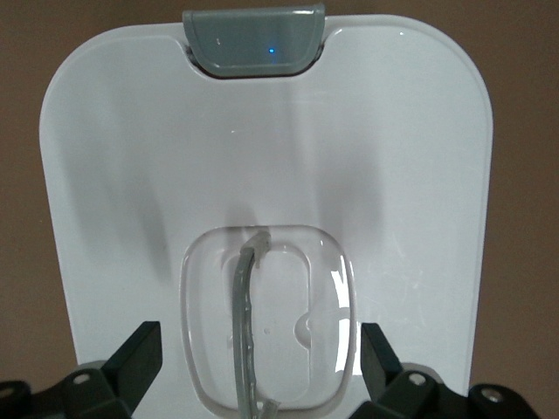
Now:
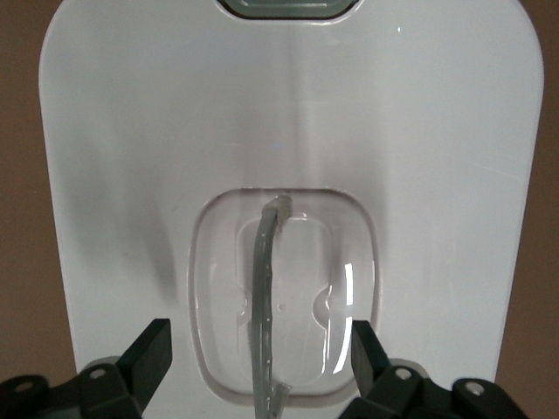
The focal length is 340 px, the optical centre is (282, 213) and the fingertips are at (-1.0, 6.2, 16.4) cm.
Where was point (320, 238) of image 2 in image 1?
[300, 268]
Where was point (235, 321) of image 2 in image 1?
[225, 345]
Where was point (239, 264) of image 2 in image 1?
[226, 293]
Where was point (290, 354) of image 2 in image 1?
[277, 373]
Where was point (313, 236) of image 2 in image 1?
[293, 267]
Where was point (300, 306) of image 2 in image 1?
[282, 330]
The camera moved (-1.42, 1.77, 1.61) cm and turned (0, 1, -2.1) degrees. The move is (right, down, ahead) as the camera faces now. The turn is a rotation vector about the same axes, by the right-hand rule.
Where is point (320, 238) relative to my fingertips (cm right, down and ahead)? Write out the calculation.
Same point in image 1: (300, 268)
Lens distortion: small
Corrected for the turn = (300, 268) rotated by (0, -1, 2.1) degrees = (292, 268)
Disparity in y = 268 - 238 = 30 px
Pixels from centre = 268 - 213 = 55 px
Depth = (focal length * move down - pixels from centre * move ahead) / disparity = (340 * 1.77 - 55 * 1.61) / 30 = (601.8 - 88.55) / 30 = 513.25 / 30 = 17.1 cm
Right of the camera = (x - centre x) * depth / focal length = (320 - 282) * 17.1 / 340 = 1.9 cm
Down from the camera = (y - centre y) * depth / focal length = (238 - 213) * 17.1 / 340 = 1.3 cm
From the fingertips = (right, down, depth) - fingertips = (1.9, 1.3, 17.1) - (-1.0, 6.2, 16.4) = (2.9, -4.9, 0.7) cm
Would the fingertips close on that exact spot? no
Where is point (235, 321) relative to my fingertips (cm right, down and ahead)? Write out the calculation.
Same point in image 1: (225, 345)
Lens distortion: small
Corrected for the turn = (225, 345) rotated by (0, -1, 2.1) degrees = (214, 343)
Disparity in y = 343 - 321 = 22 px
Pixels from centre = 343 - 213 = 130 px
Depth = (focal length * move down - pixels from centre * move ahead) / disparity = (340 * 1.77 - 130 * 1.61) / 22 = (601.8 - 209.3) / 22 = 392.5 / 22 = 17.8 cm
Right of the camera = (x - centre x) * depth / focal length = (235 - 282) * 17.8 / 340 = -2.5 cm
Down from the camera = (y - centre y) * depth / focal length = (321 - 213) * 17.8 / 340 = 5.7 cm
From the fingertips = (right, down, depth) - fingertips = (-2.5, 5.7, 17.8) - (-1.0, 6.2, 16.4) = (-1.5, -0.5, 1.4) cm
Would the fingertips close on that exact spot? no
